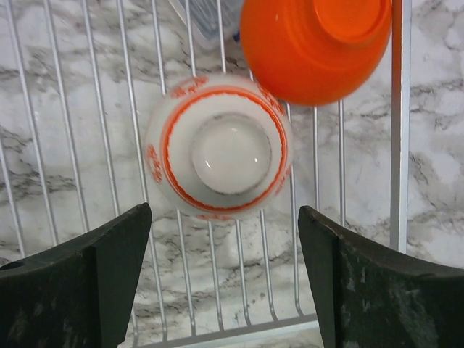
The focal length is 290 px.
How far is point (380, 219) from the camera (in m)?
0.31
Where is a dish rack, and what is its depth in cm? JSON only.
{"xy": [303, 322], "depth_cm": 23.5}
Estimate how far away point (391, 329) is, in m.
0.06
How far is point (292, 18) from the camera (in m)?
0.17
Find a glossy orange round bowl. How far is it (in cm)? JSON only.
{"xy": [312, 51], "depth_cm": 17.5}
